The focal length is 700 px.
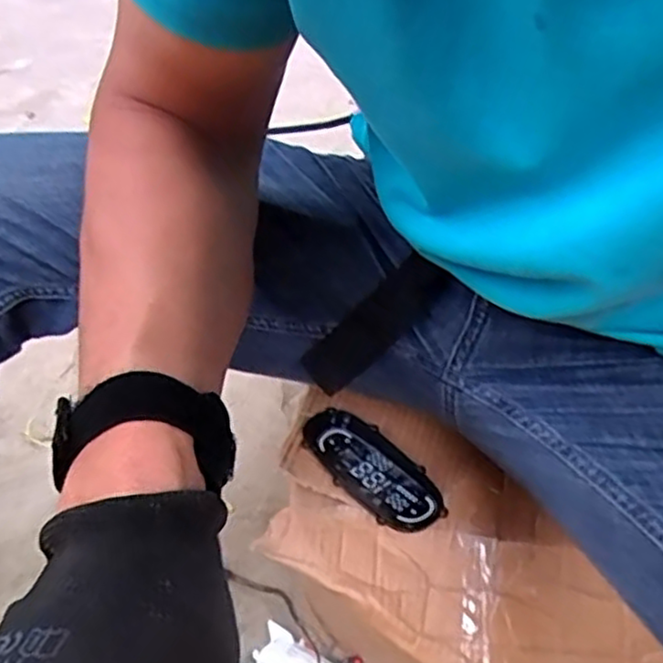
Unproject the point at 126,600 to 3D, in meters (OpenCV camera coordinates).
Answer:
(-0.057, 0.075, 0.195)

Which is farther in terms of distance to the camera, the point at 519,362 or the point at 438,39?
the point at 519,362

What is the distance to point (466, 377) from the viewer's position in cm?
41.2

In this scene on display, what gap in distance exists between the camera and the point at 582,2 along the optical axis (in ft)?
0.65

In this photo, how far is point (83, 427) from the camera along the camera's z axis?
0.818 feet

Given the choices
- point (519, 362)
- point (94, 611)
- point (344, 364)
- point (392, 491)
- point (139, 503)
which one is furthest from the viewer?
point (392, 491)

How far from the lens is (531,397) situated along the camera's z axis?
1.270 feet

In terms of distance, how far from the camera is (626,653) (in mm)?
450

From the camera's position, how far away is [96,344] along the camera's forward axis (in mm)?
274

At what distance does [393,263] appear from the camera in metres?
0.42

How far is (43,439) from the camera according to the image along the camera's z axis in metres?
0.86

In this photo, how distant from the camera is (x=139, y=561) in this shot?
204mm

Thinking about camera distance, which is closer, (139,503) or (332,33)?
(139,503)

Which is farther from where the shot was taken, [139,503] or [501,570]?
[501,570]

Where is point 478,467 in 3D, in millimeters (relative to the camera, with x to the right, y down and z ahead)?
(110, 102, 527)

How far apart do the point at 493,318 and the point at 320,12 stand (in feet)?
0.63

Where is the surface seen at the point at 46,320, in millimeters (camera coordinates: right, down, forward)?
(-198, -8, 486)

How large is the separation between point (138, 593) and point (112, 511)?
1.09 inches

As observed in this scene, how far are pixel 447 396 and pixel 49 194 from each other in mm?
278

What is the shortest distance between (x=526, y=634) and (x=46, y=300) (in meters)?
0.39

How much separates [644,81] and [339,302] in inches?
9.85

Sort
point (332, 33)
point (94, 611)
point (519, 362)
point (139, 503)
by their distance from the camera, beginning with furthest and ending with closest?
point (519, 362) → point (332, 33) → point (139, 503) → point (94, 611)

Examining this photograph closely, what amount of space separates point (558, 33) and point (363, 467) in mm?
373
